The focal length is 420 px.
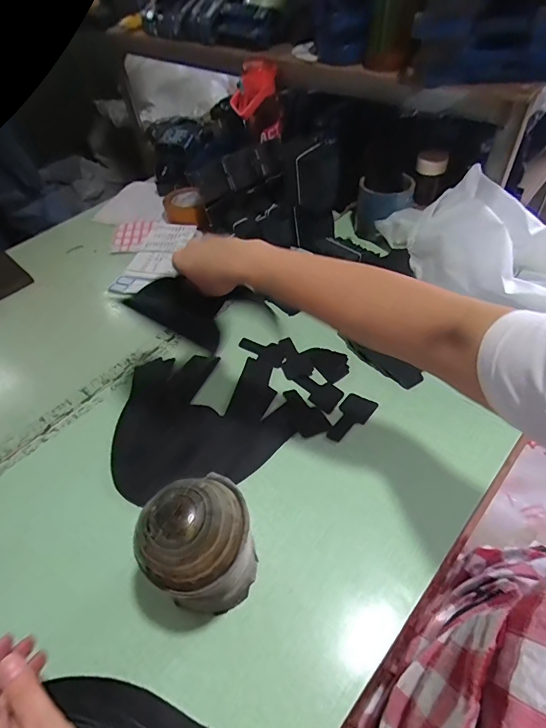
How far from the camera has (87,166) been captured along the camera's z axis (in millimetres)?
1680

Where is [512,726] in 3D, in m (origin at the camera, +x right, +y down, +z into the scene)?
(0.114, 0.174, 0.202)

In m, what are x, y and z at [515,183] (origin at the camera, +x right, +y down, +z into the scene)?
(0.500, -0.373, 0.869)

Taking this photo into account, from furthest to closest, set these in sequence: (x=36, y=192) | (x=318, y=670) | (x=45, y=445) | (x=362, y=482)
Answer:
(x=36, y=192), (x=45, y=445), (x=362, y=482), (x=318, y=670)

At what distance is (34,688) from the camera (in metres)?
0.298

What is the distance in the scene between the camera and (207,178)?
828 mm

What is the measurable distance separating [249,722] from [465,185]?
0.819 metres

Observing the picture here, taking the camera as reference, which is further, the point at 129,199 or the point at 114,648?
the point at 129,199

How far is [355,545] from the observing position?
49.3 centimetres

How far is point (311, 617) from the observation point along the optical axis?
17.93 inches

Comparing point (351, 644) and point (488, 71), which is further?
point (488, 71)

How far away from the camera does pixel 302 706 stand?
0.404m

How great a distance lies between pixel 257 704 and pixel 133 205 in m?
1.001

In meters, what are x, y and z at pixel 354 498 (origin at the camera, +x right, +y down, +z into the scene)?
(0.101, 0.167, 0.523)

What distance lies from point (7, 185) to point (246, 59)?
2.600 ft

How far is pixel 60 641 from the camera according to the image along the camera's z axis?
45.9cm

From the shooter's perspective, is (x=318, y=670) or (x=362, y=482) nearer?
(x=318, y=670)

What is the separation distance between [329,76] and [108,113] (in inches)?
49.02

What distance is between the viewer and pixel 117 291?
2.716 ft

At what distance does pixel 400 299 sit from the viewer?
37.3 cm

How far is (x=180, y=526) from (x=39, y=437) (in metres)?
0.381

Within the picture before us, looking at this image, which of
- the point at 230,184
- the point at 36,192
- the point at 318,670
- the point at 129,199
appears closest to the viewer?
the point at 318,670

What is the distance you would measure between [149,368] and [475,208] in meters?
0.616
